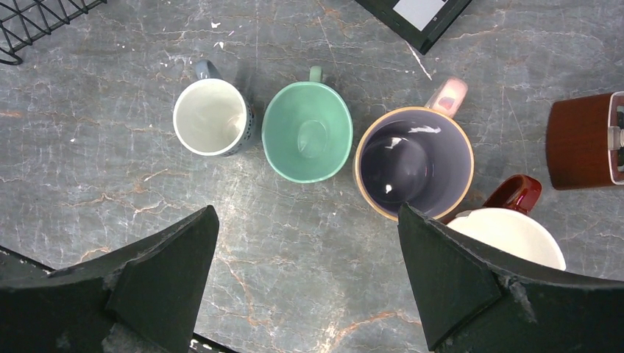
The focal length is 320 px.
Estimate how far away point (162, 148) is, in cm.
37.9
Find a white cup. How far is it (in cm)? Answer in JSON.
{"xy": [213, 114], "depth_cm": 32.4}
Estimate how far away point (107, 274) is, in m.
0.071
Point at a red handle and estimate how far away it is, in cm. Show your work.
Location: (516, 194)
Opposite edges: (497, 189), (539, 197)
Size in the image = √((539 - 497)² + (197 - 189)²) = 43 px
True size ≈ 3.7 cm
Depth = focal length × true size / size in the image = 320 × 3.7 / 43 = 27.5 cm
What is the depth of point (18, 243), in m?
0.401
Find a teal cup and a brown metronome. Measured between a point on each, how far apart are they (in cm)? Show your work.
Teal cup: pixel (306, 124), depth ≈ 35.4 cm
Brown metronome: pixel (586, 120), depth ≈ 28.5 cm
Gap in the image plane ≈ 25.4 cm
Depth gap = 35.4 - 28.5 = 6.9 cm
Total distance = √(gap in the image plane² + depth gap²) = √(25.4² + 6.9²) = 26.3 cm
